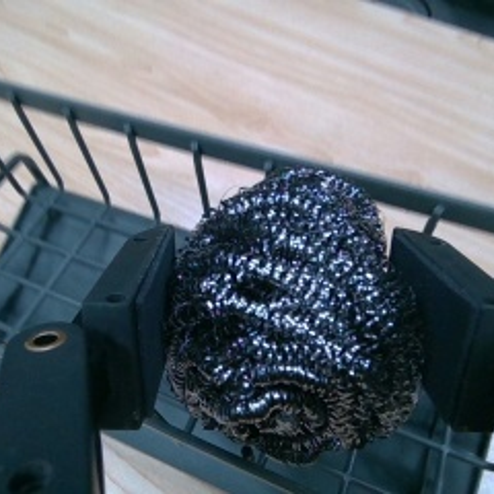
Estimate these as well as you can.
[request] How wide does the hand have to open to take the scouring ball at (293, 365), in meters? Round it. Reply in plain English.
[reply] The scouring ball at (293, 365) is roughly 0.05 meters across.
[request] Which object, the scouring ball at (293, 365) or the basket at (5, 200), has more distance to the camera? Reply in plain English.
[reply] Of the scouring ball at (293, 365) and the basket at (5, 200), the one sitting further away is the basket.
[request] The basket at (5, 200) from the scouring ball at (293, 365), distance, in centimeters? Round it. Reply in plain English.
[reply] The straight-line distance between the basket at (5, 200) and the scouring ball at (293, 365) is 26 centimeters.
